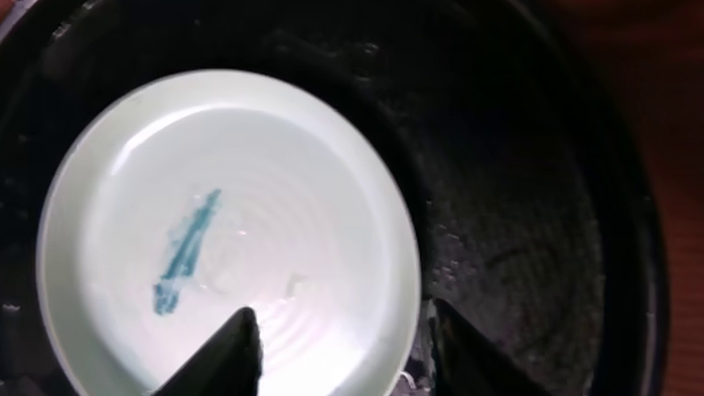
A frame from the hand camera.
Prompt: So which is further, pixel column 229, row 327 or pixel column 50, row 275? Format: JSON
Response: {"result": "pixel column 50, row 275"}

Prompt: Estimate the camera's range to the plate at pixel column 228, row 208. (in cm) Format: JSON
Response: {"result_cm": 21.6}

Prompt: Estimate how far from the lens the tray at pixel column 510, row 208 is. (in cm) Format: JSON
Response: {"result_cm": 19.7}

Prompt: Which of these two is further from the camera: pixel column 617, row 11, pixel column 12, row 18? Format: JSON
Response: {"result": "pixel column 12, row 18"}

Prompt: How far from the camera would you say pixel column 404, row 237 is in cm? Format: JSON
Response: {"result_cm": 19.9}

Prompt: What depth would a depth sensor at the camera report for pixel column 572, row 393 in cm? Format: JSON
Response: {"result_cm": 19.7}

